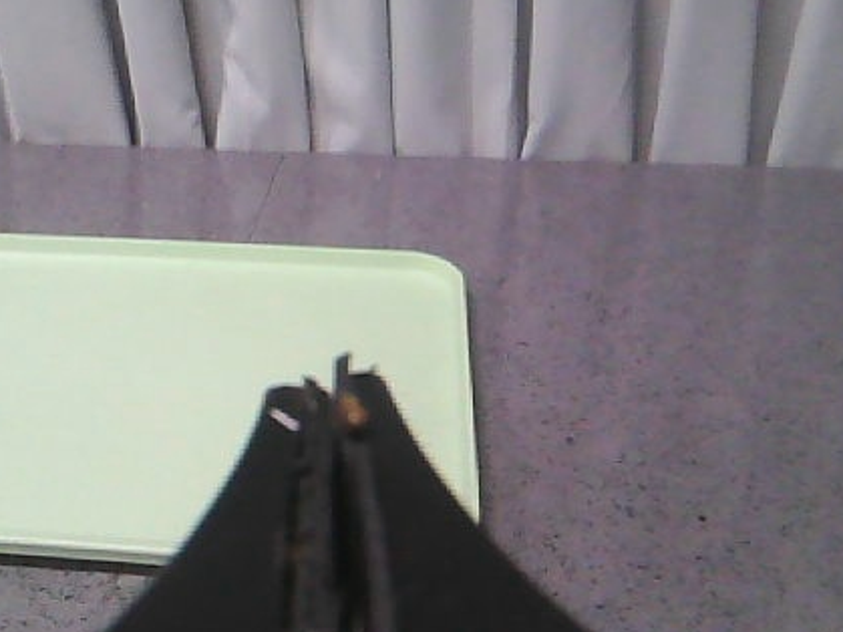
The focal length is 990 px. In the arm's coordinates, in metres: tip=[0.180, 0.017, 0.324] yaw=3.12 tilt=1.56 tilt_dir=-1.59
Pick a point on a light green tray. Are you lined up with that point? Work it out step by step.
Light green tray: pixel (77, 379)
Going straight down, the gripper lands: below the image
Gap right in the image ≈ -0.132 m
Gap up in the image ≈ 0.339 m
Image right, in the arm's axes = (cos(yaw), sin(yaw)) = (cos(3.12), sin(3.12)) = (-1.000, 0.022)
Image up, in the arm's axes = (-sin(yaw), cos(yaw)) = (-0.022, -1.000)
Move = gap right × image right + gap up × image up = -0.132 × (-1.000, 0.022) + 0.339 × (-0.022, -1.000) = (0.125, -0.342) m
Goal = tip + move = (0.180, 0.017) + (0.125, -0.342) = (0.305, -0.325) m
Length of the move = √(0.125² + (-0.342)²) = 0.364 m
Lined up (within 0.02 m)? 0.364 ≥ 0.02, so no
